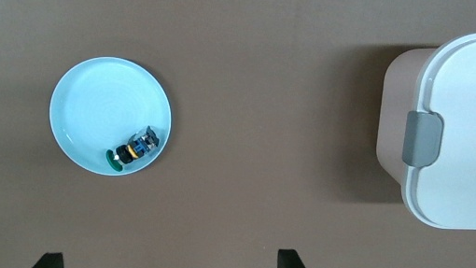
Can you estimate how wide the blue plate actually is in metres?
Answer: 0.183
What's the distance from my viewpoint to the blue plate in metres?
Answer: 0.557
